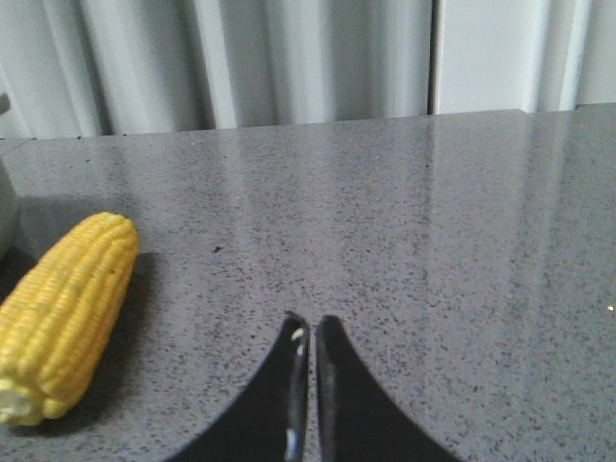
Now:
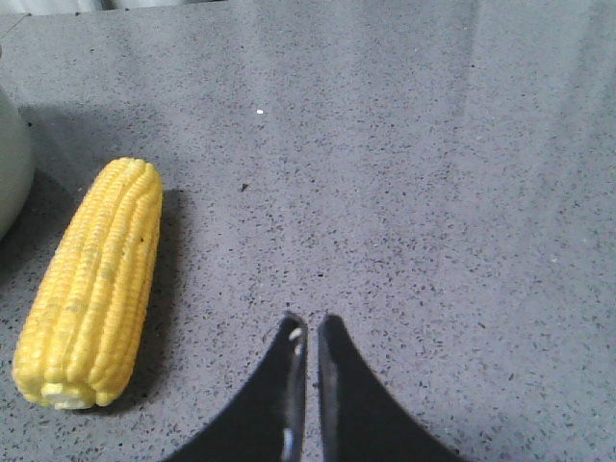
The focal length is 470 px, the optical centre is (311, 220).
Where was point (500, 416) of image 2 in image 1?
[466, 421]
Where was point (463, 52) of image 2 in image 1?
[418, 158]
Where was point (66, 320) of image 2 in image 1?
[27, 317]
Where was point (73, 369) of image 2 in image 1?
[26, 360]
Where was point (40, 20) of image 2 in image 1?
[44, 142]
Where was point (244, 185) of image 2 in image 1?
[218, 247]
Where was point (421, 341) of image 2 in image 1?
[385, 362]
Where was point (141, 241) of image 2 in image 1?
[112, 272]
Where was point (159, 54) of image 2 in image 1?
[149, 162]
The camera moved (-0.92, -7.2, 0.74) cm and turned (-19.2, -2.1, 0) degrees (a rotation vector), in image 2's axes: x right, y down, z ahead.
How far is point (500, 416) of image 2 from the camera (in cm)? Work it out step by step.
Match in image 1: (466, 421)
Lens distortion: small
Corrected for the turn = (466, 421) rotated by (19.2, 2.1, 0) degrees = (472, 254)
Disparity in y = 254 - 416 = -162 px
Pixels from centre = 254 - 220 = 34 px
Depth = (focal length * move down - pixels from centre * move ahead) / disparity = (470 * (-7.2) - 34 * 0.74) / (-162) = (-3384 - 25.16) / (-162) = -3409.16 / (-162) = 21.0 cm
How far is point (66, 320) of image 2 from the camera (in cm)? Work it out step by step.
Match in image 1: (27, 317)
Lens distortion: small
Corrected for the turn = (27, 317) rotated by (19.2, 2.1, 0) degrees = (53, 157)
Disparity in y = 157 - 320 = -163 px
Pixels from centre = 157 - 220 = -63 px
Depth = (focal length * move down - pixels from centre * move ahead) / disparity = (470 * (-7.2) - (-63) * 0.74) / (-163) = (-3384 - (-46.62)) / (-163) = -3337.38 / (-163) = 20.5 cm
